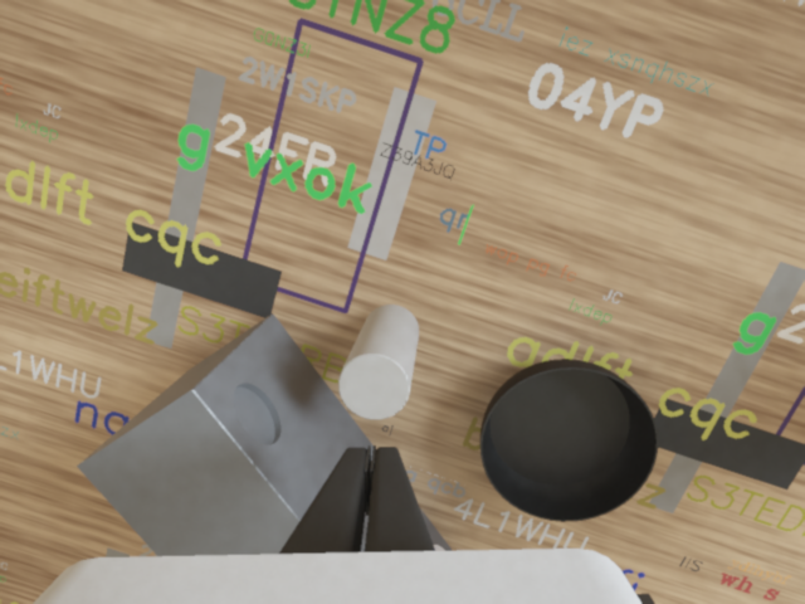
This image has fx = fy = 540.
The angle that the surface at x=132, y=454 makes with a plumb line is 90 degrees.
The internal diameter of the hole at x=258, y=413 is 2.8 centimetres.
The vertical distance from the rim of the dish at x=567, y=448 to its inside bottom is 2.2 centimetres.
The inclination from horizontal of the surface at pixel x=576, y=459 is 0 degrees.
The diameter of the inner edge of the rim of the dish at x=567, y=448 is 8.3 centimetres.
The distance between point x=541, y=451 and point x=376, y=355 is 12.7 centimetres.
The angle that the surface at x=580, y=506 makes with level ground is 83 degrees.
